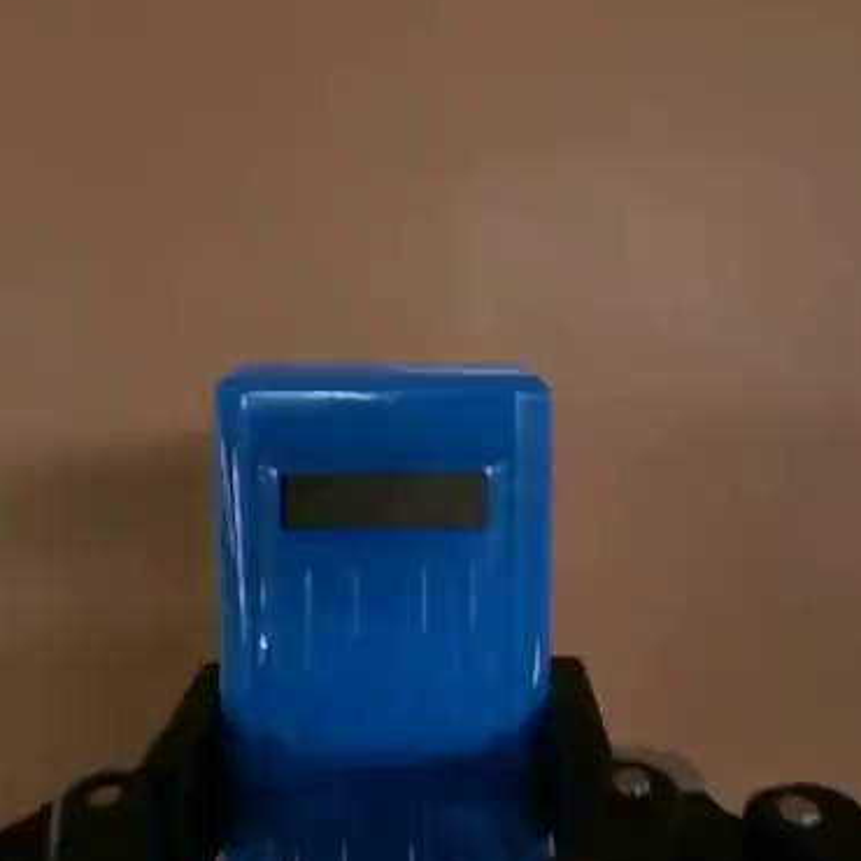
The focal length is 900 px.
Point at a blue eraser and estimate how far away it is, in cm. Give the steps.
Pixel: (385, 489)
Edges: (382, 366), (382, 764)
Size in pixels = 764 - 366 = 398 px
Real size ~ 5.8 cm
Depth = focal length * real size / size in pixels = 900 * 5.8 / 398 = 13.1 cm
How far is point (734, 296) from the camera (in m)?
0.309
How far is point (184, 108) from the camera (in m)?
0.296
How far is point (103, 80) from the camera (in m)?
0.295
